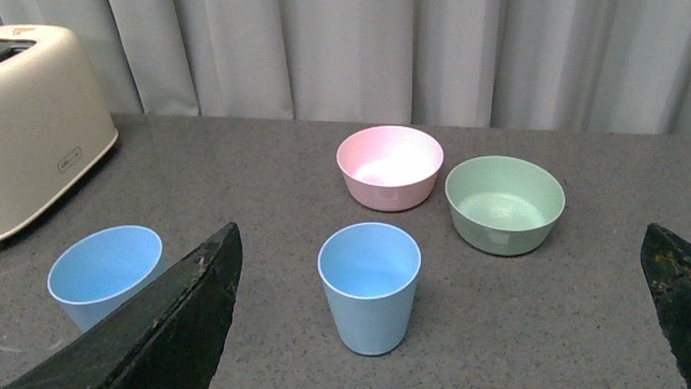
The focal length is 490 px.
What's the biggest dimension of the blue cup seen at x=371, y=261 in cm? 10.2
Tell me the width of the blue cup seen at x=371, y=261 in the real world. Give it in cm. 6.5
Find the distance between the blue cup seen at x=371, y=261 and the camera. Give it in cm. 41.4
